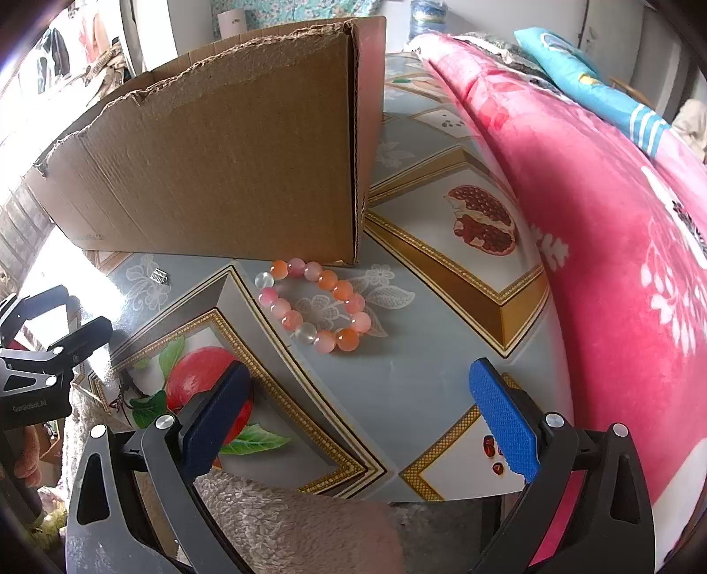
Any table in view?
yep

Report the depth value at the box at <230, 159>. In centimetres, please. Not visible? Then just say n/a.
Roughly 8.4 cm from the viewpoint.

